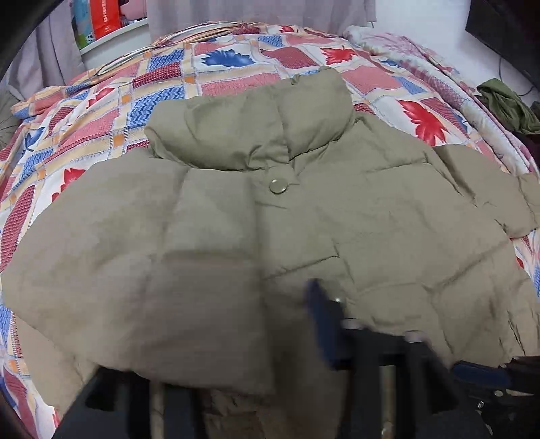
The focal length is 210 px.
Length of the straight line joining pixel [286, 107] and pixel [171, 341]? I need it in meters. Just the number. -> 0.208
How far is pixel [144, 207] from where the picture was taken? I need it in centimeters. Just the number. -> 11.4
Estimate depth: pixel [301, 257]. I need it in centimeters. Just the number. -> 13.9
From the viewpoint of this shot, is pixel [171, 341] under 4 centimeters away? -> no
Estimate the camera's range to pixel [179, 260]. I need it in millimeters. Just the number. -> 95
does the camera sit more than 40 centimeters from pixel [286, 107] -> no
